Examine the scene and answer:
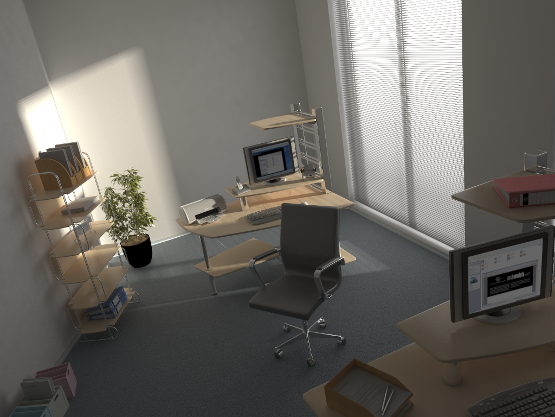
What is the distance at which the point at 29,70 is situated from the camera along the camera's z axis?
13.7 feet

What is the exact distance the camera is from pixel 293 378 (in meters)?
3.44

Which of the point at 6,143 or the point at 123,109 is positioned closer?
the point at 6,143

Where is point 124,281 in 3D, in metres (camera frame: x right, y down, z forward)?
(-1.67, 0.80, 5.25)

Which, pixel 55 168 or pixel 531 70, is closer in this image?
pixel 531 70

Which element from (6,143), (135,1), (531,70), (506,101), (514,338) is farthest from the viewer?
(135,1)

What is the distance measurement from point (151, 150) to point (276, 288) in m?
2.94

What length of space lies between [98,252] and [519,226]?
3.64 metres

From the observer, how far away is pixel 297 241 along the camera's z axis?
12.1 feet

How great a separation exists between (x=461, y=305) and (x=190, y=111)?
4.36 m

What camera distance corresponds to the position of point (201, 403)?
3347 mm

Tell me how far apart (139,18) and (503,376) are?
4938mm

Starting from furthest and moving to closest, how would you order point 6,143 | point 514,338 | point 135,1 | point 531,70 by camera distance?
point 135,1
point 6,143
point 531,70
point 514,338

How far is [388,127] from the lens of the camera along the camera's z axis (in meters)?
5.02

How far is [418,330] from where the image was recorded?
2.32 m

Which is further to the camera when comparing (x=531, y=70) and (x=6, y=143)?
(x=6, y=143)

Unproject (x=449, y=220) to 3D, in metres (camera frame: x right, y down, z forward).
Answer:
(1.62, 0.11, 4.53)

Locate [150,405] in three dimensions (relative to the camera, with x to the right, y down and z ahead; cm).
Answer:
(-90, 139, 341)

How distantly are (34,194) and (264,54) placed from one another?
333 cm

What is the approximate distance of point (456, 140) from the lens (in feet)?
13.7

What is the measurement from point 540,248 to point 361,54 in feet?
11.2

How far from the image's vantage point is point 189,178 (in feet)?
19.8

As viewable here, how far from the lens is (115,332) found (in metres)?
4.36
